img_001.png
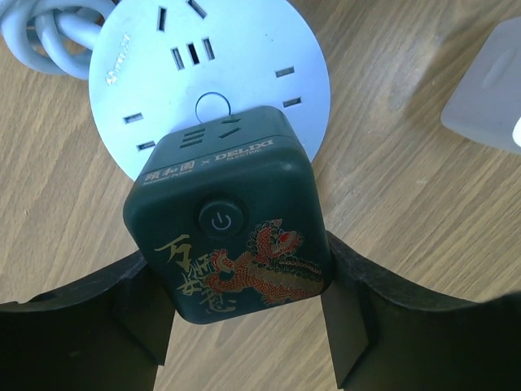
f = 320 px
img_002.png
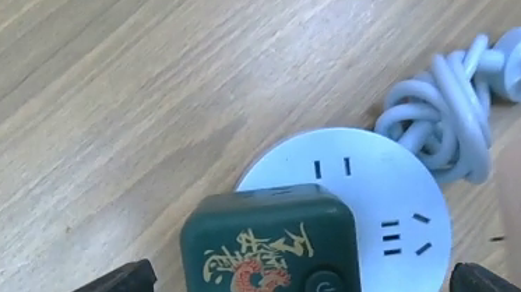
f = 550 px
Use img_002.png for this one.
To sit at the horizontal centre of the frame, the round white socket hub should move left.
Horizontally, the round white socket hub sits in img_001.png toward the left.
